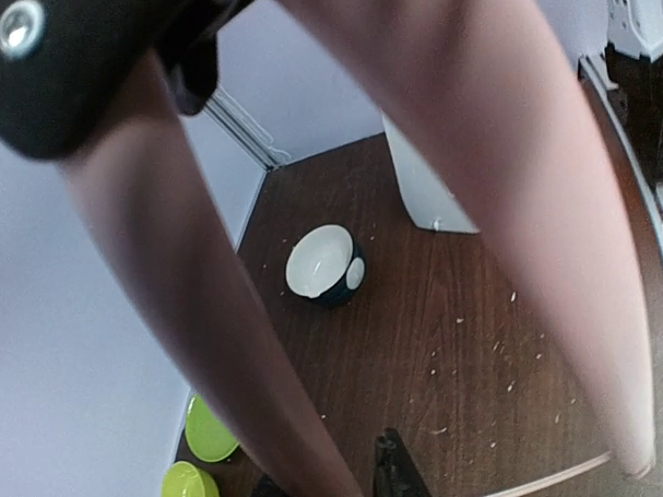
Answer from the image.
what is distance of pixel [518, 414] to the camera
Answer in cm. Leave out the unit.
31.1
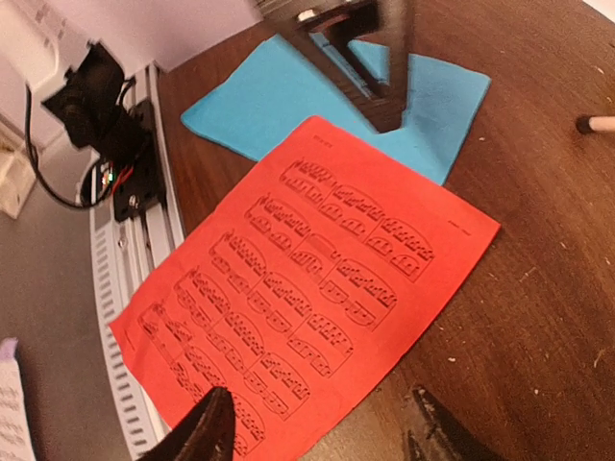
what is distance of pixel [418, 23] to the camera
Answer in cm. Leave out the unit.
35.7
